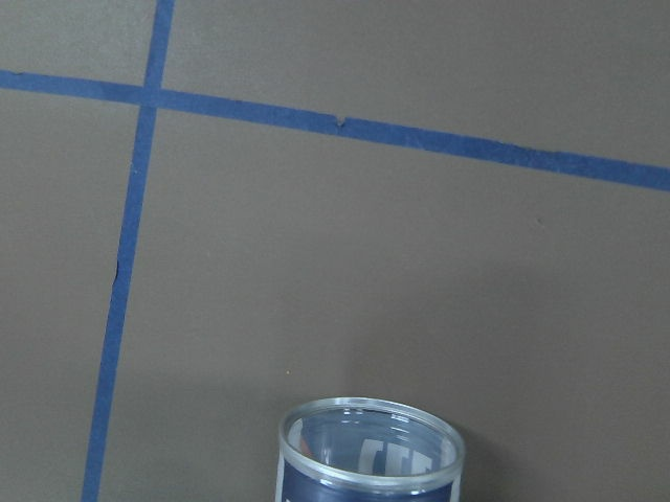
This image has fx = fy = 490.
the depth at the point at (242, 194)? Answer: The range from the camera to the point at (242, 194) is 25.2cm.
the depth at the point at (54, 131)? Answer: The range from the camera to the point at (54, 131) is 26.9cm.
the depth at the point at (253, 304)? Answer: The range from the camera to the point at (253, 304) is 25.3cm.
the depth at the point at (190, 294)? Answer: The range from the camera to the point at (190, 294) is 25.9cm.
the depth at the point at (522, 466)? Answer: The range from the camera to the point at (522, 466) is 23.3cm.
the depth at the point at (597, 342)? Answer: The range from the camera to the point at (597, 342) is 22.5cm.
